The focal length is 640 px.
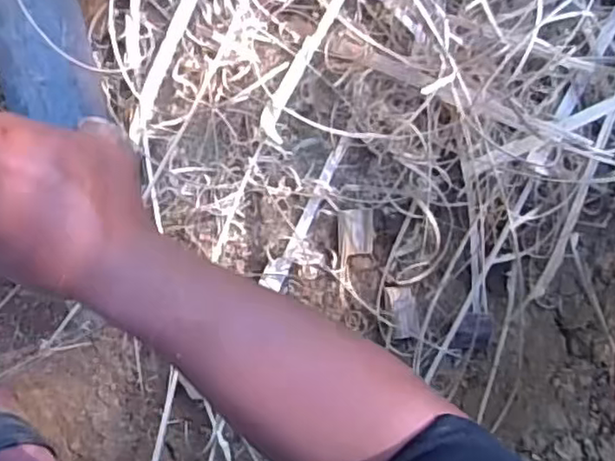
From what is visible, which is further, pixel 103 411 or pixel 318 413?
pixel 103 411

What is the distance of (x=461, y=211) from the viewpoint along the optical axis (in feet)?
2.21

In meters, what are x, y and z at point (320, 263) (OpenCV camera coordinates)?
(0.015, 0.036, 0.690)

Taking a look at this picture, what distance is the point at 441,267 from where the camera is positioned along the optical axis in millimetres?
694

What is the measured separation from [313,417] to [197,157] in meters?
0.40

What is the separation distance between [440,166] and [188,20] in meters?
0.30

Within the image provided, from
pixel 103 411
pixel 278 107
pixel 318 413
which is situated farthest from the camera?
pixel 103 411

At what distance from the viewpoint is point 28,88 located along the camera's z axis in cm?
61.6

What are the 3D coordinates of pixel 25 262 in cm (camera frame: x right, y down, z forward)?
(-14.8, 1.7, 34.6)

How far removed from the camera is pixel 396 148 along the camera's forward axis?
25.67 inches

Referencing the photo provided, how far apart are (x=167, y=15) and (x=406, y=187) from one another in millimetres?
311

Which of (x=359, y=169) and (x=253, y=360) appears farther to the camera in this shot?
(x=359, y=169)

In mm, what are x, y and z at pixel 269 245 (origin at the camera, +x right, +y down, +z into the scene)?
(-40, 16, 704)

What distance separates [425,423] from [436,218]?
360 mm

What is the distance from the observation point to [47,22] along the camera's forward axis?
0.62 m

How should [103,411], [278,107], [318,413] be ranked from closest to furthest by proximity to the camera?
[318,413], [278,107], [103,411]

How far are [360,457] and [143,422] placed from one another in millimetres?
446

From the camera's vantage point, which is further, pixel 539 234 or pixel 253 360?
pixel 539 234

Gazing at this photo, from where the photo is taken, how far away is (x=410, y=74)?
0.65 m

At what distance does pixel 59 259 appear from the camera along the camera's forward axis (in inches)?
13.77

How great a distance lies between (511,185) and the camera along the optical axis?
25.19 inches

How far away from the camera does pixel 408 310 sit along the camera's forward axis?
69.3cm

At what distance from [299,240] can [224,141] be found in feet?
0.43
